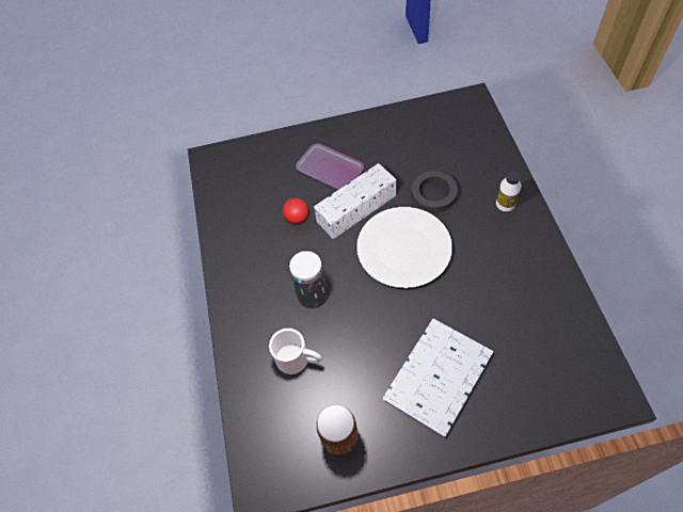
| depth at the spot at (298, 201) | 145 cm |
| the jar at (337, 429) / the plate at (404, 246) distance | 49 cm |
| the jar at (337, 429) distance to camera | 112 cm |
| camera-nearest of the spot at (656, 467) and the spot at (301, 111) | the spot at (656, 467) |
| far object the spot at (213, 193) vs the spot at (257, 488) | the spot at (213, 193) |
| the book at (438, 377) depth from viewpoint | 125 cm |
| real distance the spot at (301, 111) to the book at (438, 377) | 158 cm |
